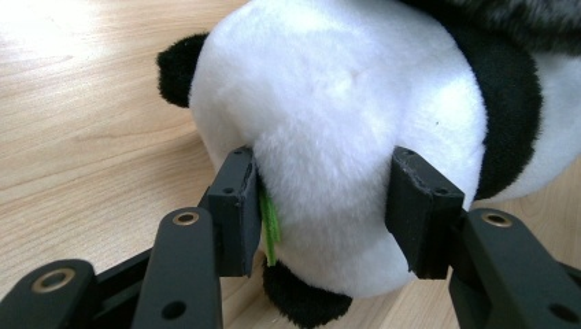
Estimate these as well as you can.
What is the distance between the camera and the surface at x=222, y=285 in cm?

13.5 centimeters

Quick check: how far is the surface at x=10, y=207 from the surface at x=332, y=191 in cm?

13.3 centimeters

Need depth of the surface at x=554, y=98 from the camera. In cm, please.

12.3 centimeters

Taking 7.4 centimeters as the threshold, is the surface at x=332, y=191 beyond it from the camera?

Yep

